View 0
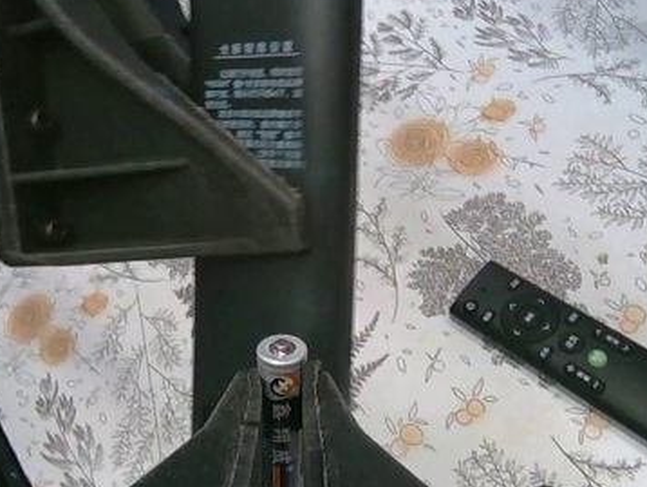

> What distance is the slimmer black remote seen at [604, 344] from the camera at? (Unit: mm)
355 mm
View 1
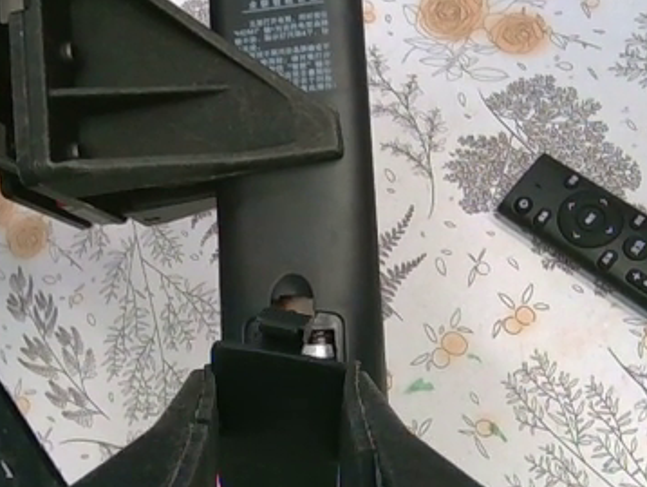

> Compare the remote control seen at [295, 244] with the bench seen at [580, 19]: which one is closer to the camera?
The remote control
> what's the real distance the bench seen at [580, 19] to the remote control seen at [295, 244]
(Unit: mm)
286 mm
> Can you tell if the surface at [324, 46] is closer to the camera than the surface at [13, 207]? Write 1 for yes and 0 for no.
1
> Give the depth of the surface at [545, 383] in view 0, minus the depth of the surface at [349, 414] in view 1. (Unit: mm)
251 mm
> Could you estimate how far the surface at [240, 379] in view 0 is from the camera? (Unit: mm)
136 mm
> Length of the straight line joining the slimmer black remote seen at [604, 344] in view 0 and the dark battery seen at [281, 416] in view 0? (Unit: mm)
268 mm
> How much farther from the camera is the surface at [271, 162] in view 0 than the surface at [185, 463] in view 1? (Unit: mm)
83 mm
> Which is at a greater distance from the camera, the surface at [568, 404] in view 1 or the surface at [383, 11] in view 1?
The surface at [383, 11] in view 1
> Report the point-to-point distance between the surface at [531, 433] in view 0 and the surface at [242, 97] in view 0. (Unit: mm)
256 mm
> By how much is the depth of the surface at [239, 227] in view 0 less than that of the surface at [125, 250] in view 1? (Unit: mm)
230 mm
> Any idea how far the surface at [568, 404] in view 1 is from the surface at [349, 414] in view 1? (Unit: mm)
240 mm
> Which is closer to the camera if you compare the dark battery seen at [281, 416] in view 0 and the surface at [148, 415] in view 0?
The dark battery seen at [281, 416] in view 0
